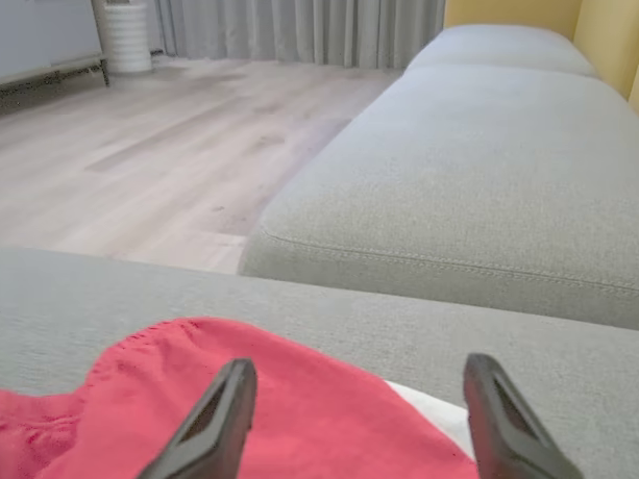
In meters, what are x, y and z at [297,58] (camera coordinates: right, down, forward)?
(-0.142, -1.195, 3.718)

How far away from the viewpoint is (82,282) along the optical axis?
0.389 meters

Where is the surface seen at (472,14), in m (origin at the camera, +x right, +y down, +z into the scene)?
(0.705, -1.023, 2.509)

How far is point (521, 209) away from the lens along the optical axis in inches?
21.32

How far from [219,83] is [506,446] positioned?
10.419 ft

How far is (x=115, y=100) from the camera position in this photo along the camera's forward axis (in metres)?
2.666

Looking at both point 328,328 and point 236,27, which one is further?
point 236,27

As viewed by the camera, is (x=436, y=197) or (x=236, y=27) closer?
(x=436, y=197)

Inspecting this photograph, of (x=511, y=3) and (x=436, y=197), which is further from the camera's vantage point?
(x=511, y=3)

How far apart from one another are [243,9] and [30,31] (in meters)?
1.579

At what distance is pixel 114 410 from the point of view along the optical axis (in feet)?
0.628

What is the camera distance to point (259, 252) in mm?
563

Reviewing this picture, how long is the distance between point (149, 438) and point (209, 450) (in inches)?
4.72

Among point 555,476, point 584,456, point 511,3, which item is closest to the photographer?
point 555,476

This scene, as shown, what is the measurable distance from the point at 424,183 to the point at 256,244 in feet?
0.665

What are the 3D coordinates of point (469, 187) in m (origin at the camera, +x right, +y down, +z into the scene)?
(0.168, -0.057, 0.586)

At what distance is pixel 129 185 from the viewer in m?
1.631

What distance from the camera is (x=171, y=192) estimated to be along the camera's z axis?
5.195ft

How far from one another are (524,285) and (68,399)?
39.9 centimetres

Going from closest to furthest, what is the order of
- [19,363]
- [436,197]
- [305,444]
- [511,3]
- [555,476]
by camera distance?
[555,476] → [305,444] → [19,363] → [436,197] → [511,3]

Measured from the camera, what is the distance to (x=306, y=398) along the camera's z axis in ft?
0.682

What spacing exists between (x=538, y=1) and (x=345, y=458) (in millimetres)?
2629

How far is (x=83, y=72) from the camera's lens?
10.584 ft
